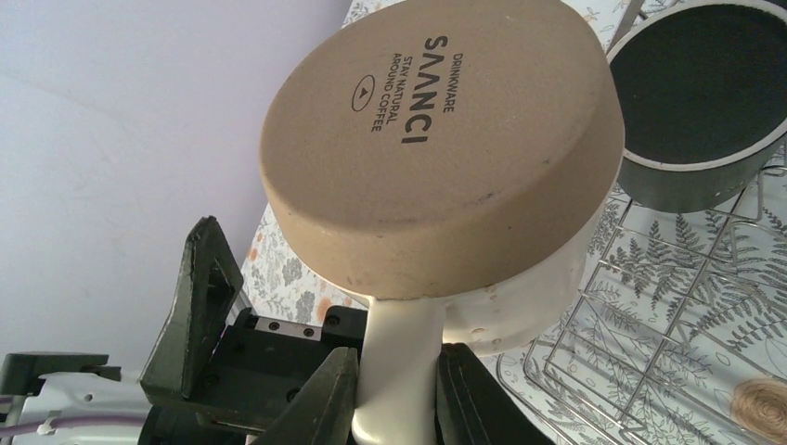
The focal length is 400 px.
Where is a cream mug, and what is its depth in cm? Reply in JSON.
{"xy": [441, 147], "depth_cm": 8.1}
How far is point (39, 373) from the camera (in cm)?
30.5
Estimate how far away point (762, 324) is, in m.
0.254
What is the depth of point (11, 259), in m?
0.701
